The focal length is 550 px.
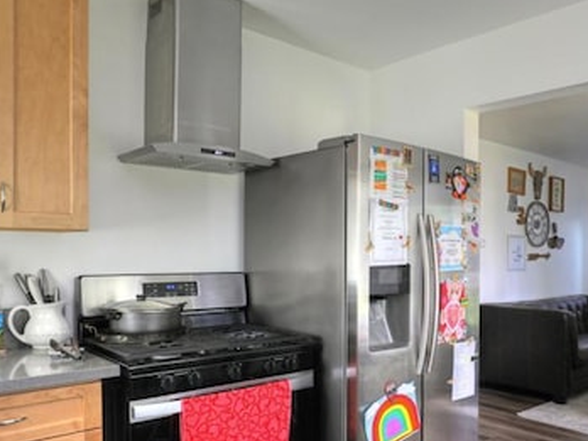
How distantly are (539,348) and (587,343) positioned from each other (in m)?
0.58

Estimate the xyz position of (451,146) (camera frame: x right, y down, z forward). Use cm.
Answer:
(90, -42, 306)

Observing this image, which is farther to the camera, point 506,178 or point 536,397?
point 506,178

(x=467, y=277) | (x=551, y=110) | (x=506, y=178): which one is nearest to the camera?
(x=467, y=277)

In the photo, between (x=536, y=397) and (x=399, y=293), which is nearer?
(x=399, y=293)

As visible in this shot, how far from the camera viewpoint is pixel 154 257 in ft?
9.00

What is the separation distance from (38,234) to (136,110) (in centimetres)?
72

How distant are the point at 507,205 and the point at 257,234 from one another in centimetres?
385

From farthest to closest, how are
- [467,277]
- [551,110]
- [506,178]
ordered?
[506,178], [551,110], [467,277]

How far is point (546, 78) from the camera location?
2.60m

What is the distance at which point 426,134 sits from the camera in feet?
10.6

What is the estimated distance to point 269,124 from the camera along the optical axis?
316 cm

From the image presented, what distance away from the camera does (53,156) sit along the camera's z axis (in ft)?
7.25

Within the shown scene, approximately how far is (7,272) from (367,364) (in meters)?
1.51

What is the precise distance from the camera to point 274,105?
3.18m

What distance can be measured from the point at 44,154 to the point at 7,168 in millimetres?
134

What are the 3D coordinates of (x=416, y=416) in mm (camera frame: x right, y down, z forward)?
(572, 916, 2450)

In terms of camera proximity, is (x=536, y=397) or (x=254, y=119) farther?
(x=536, y=397)

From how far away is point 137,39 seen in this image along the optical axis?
2767 millimetres

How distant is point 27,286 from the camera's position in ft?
7.81

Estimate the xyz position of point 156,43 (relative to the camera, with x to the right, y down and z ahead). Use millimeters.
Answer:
(-596, -786, 2656)

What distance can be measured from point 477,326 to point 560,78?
1.32 m

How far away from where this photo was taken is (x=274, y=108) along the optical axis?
3.18 metres
